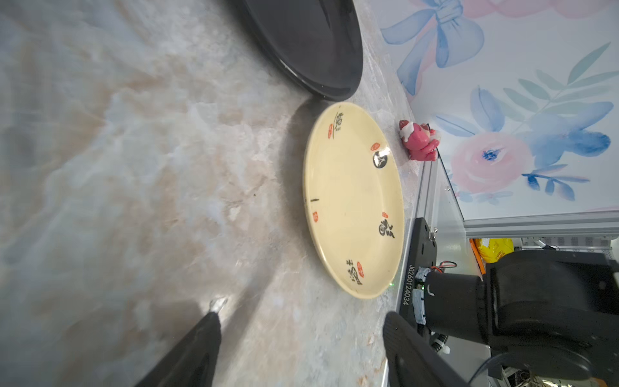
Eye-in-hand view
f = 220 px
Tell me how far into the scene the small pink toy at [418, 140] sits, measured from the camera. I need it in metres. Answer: Its depth is about 0.293 metres.
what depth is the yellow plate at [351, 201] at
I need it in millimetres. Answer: 203 millimetres or so.
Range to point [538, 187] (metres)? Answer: I'd estimate 0.423 metres.
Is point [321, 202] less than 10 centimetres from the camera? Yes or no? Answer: No
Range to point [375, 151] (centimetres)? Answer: 23.0 centimetres.
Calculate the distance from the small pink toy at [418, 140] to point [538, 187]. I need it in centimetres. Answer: 33.4 centimetres
